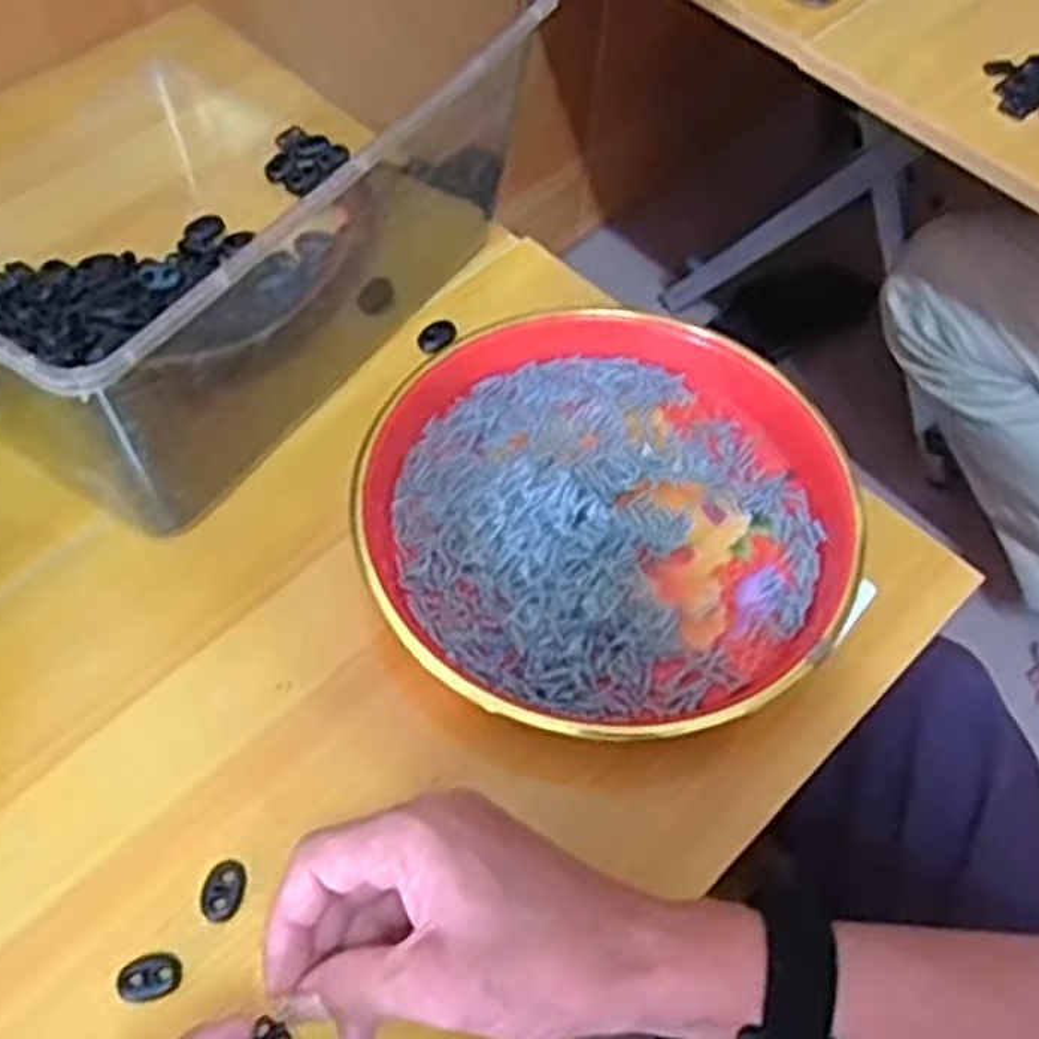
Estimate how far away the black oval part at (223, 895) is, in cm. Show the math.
Edges: (237, 860), (210, 922)
Real size ~ 2.6 cm
Size in the image = sqrt((237 - 210)**2 + (922 - 860)**2) = 68 px
Focal length ~ 1140 px
Distance from the camera = focal length * real size / size in the image = 1140 * 2.6 / 68 = 43.6 cm
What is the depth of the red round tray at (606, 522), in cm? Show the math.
Edges: (349, 516), (863, 519)
Real size ~ 23.2 cm
Size in the image = sqrt((863 - 349)**2 + (519 - 516)**2) = 514 px
Distance from the camera = focal length * real size / size in the image = 1140 * 23.2 / 514 = 51.5 cm
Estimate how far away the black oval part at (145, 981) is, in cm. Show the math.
Edges: (116, 977), (183, 977)
Real size ~ 2.4 cm
Size in the image = 183 - 116 = 67 px
Distance from the camera = focal length * real size / size in the image = 1140 * 2.4 / 67 = 40.8 cm
